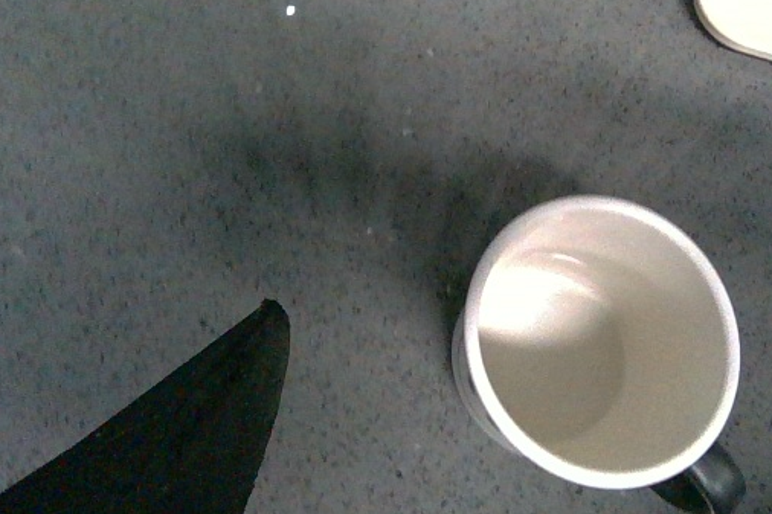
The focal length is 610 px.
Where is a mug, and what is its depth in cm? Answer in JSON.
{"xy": [595, 346], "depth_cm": 27.3}
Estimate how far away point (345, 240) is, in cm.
28.0
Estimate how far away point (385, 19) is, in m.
0.327
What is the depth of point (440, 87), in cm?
31.5
